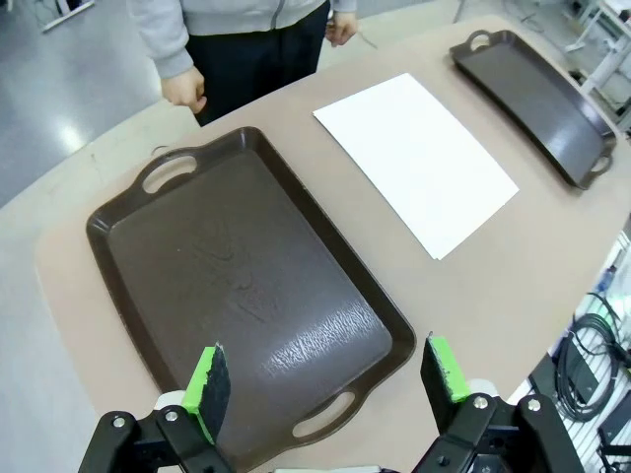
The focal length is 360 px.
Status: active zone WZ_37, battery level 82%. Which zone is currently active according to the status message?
The active zone is WZ_37.
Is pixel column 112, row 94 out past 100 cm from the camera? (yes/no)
yes
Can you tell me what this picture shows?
A robot gripper with two fingers reaches over a beige table holding two dark brown trays with handles and some blank white paper, while a person stands on the far side.
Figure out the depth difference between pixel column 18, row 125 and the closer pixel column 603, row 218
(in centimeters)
104.9 cm
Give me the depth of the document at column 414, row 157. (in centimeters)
53.1 cm
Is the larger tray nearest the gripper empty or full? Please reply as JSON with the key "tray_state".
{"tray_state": "empty"}
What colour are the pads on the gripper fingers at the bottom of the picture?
The gripper pads are bright green.
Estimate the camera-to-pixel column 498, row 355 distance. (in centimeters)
42.5 cm
